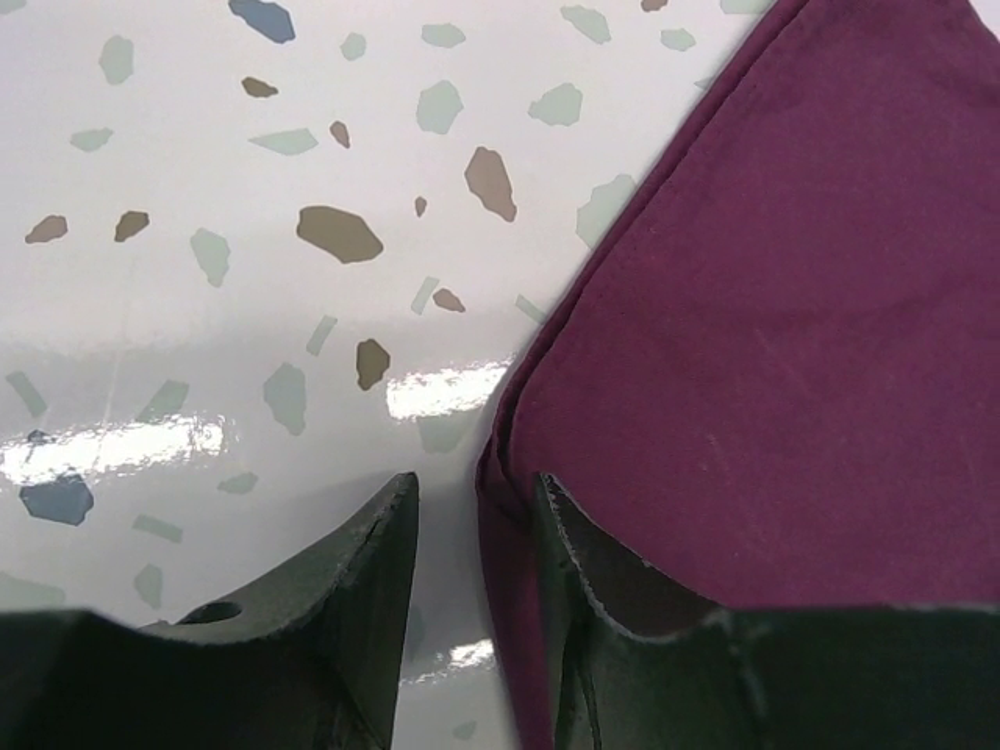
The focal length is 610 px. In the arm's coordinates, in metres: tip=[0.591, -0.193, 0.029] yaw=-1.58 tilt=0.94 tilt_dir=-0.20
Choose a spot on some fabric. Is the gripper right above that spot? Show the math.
Fabric: pixel (758, 383)
Going straight down, the gripper lands at: (470, 478)
Gap right in the picture ≈ 0.088 m
Gap up in the picture ≈ 0.026 m
Picture right, in the arm's axes = (cos(yaw), sin(yaw)) = (cos(-1.58), sin(-1.58)) = (-0.009, -1.000)
Picture up, in the arm's axes = (-sin(yaw), cos(yaw)) = (1.000, -0.009)
Move = gap right * picture right + gap up * picture up = 0.088 * (-0.009, -1.000) + 0.026 * (1.000, -0.009) = (0.025, -0.088) m
Goal = tip + move = (0.591, -0.193) + (0.025, -0.088) = (0.616, -0.281) m
Distance to move = sqrt(0.025^2 + (-0.088)^2) = 0.091 m
Lined up (within 0.02 m)? 0.091 >= 0.02, so no
